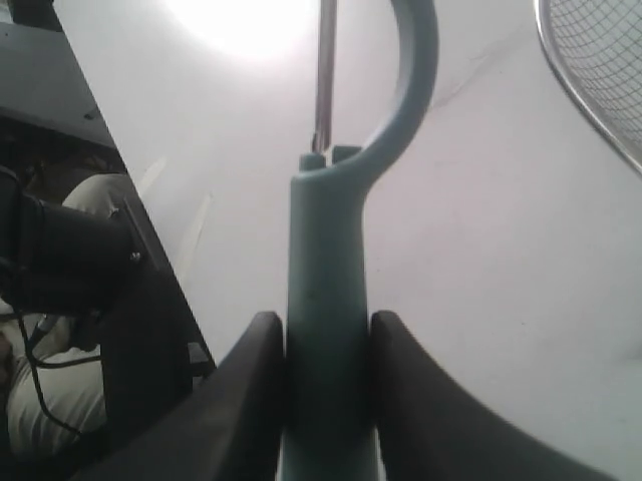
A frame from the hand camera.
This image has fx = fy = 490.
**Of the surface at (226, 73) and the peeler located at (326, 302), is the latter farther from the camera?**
No

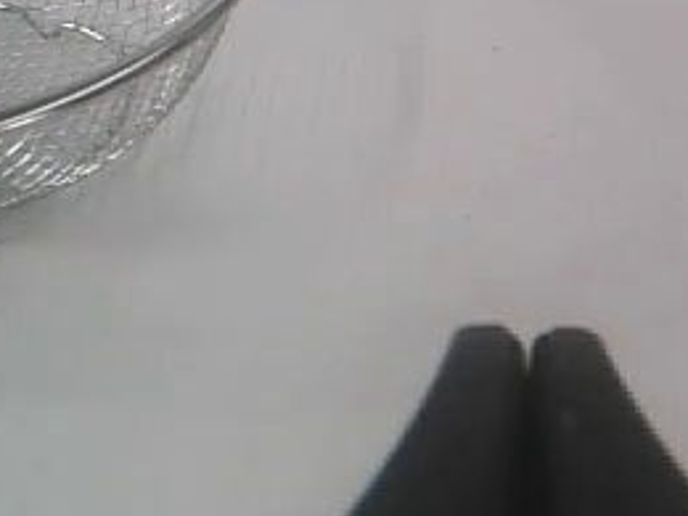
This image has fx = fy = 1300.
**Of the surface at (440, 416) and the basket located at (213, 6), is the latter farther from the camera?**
Yes

